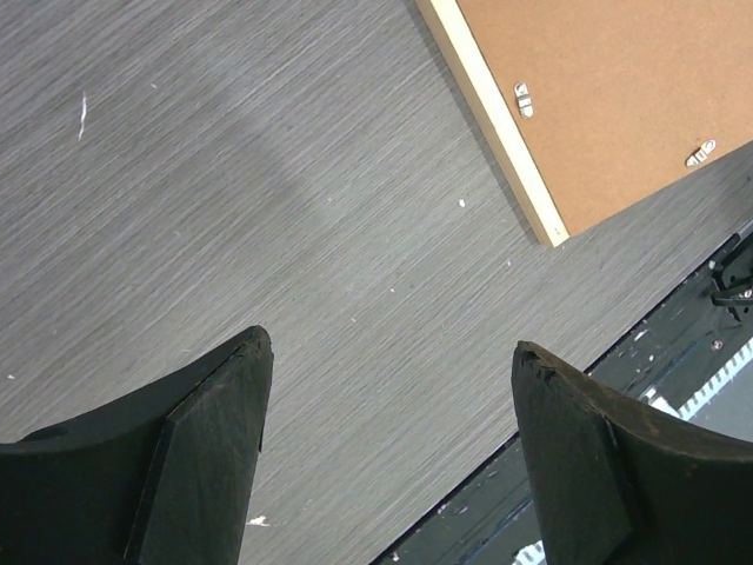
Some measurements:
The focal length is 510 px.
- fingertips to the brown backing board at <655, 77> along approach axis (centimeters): 24.6
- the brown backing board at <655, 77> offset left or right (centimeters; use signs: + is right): 17.5
